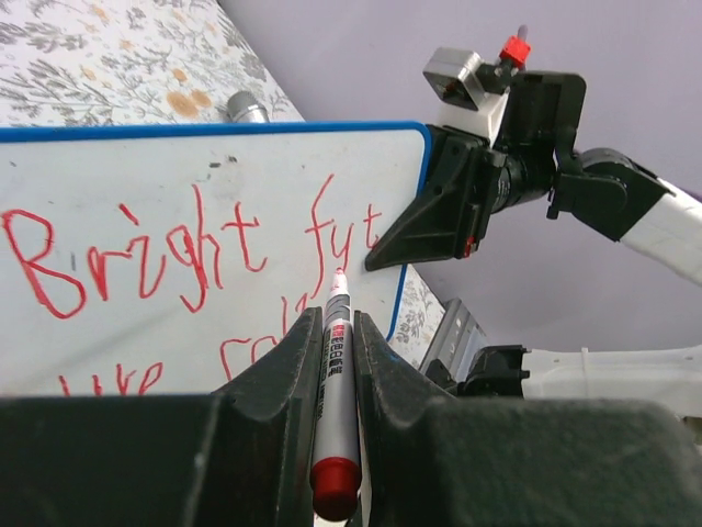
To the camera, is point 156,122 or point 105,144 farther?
point 156,122

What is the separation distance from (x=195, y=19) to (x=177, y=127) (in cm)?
54.6

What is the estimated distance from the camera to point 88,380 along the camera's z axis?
0.825ft

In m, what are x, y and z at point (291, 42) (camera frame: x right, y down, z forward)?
(-0.089, -0.393, 0.746)

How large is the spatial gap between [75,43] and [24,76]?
8.9 centimetres

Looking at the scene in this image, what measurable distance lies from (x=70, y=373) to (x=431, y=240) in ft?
0.892

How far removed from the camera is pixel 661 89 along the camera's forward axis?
561mm

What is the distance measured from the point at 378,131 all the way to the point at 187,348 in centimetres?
19.4

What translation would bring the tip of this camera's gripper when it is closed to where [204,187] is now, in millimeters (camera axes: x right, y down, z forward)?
(-75, -63, 90)

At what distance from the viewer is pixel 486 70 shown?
304 mm

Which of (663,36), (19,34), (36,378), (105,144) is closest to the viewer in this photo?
(105,144)

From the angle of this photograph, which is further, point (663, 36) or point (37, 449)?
point (663, 36)

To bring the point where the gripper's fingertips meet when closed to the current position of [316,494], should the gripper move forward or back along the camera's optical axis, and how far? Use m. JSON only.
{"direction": "back", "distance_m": 0.070}

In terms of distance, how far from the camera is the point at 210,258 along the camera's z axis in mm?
263

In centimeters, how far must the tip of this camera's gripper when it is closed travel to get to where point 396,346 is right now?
47.4

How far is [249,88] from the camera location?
660 millimetres

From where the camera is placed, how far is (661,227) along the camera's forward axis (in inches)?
14.08

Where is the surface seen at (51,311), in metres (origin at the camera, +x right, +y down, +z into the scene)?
(-0.152, 0.023, 0.222)

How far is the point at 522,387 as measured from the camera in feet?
1.541

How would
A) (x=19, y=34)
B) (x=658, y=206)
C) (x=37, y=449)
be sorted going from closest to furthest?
1. (x=37, y=449)
2. (x=658, y=206)
3. (x=19, y=34)

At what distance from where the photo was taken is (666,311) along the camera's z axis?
0.669 metres

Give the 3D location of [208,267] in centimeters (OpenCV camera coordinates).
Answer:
(-8.2, 0.0, 26.4)

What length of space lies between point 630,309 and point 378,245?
56.8 centimetres

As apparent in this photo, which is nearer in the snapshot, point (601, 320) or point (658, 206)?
point (658, 206)

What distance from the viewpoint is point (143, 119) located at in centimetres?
47.3

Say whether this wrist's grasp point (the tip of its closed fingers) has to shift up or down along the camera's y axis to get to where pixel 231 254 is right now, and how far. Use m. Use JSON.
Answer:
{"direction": "up", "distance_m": 0.026}

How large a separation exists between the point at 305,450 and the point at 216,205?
196 millimetres
